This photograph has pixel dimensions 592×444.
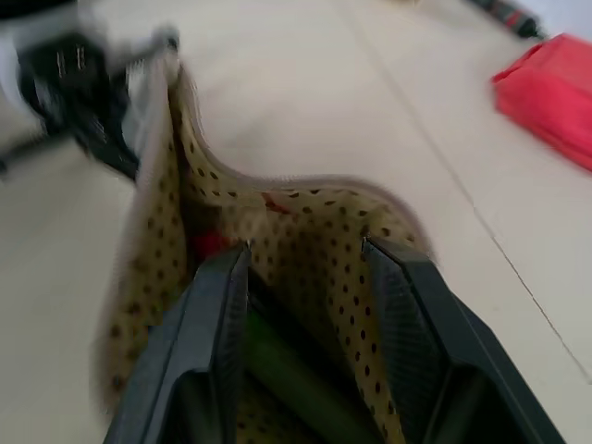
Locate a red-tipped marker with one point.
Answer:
(209, 243)

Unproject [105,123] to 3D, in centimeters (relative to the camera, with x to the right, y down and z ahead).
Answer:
(-10.0, -5.3, 19.7)

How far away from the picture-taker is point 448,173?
349mm

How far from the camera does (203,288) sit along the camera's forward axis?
0.07 metres

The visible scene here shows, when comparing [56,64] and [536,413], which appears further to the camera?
[56,64]

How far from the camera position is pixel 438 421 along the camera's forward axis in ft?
0.21

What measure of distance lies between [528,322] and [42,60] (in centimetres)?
34.1

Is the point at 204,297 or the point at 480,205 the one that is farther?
the point at 480,205

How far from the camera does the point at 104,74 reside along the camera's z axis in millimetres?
195

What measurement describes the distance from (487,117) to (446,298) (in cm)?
43.3

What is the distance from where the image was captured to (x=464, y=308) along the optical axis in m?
0.07

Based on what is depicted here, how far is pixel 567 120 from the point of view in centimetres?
40.2

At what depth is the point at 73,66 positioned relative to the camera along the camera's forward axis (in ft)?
0.61

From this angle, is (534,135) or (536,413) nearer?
(536,413)

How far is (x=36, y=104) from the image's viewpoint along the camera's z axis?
0.19 m

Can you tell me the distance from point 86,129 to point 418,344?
19.3 cm

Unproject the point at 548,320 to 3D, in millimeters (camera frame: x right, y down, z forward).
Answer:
(188, 73, 264)
